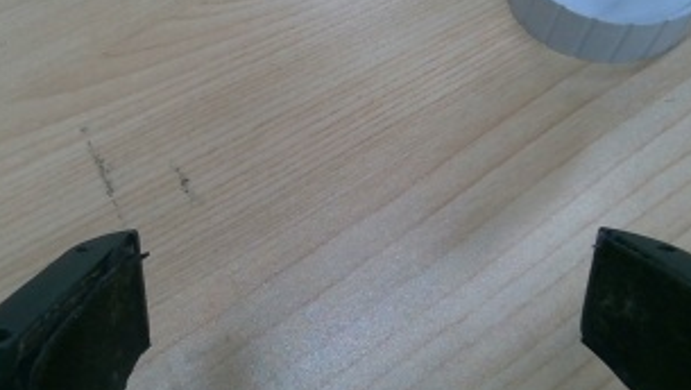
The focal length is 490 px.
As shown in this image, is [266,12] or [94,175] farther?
[266,12]

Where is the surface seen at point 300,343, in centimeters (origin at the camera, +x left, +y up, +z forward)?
(1.2, -3.8, 12.3)

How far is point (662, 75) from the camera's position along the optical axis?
6.24 inches

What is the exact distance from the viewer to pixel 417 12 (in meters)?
0.174

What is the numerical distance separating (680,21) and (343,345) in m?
0.135

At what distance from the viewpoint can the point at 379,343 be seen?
0.123 meters

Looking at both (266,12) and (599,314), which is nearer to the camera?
(599,314)

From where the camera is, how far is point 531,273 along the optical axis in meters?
0.130

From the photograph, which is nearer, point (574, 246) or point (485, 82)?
point (574, 246)

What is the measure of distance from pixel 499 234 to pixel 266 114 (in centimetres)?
7.9

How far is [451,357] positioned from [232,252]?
0.064m

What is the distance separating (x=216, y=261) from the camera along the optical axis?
0.133 metres

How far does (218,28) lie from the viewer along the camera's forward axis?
17.4 cm

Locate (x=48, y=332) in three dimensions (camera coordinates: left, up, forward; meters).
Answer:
(0.039, -0.018, 0.061)

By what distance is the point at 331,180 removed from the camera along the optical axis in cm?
14.4

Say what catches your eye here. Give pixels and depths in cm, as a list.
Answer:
- stand (599, 19): 15.1 cm

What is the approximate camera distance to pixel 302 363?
0.121 meters

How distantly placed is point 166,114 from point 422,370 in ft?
0.360
